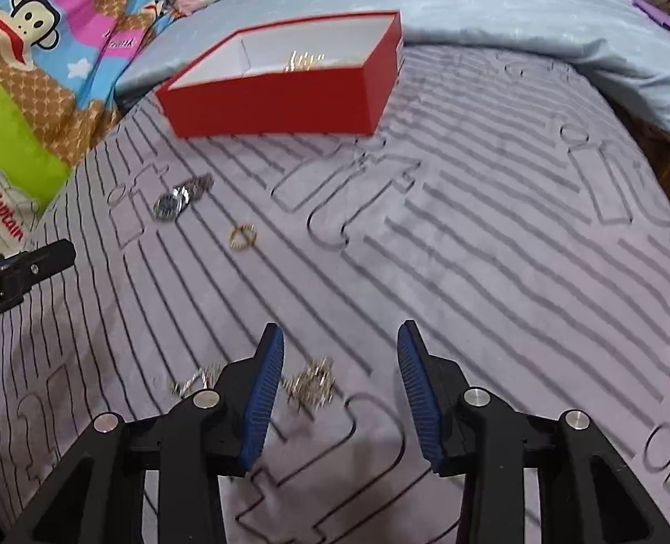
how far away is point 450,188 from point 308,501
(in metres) 0.207 m
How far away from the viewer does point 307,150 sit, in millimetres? 279 mm
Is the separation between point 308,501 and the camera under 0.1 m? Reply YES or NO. NO
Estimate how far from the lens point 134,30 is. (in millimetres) 568 mm
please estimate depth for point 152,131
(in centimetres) 37.6 cm
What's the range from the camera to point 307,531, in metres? 0.127 m
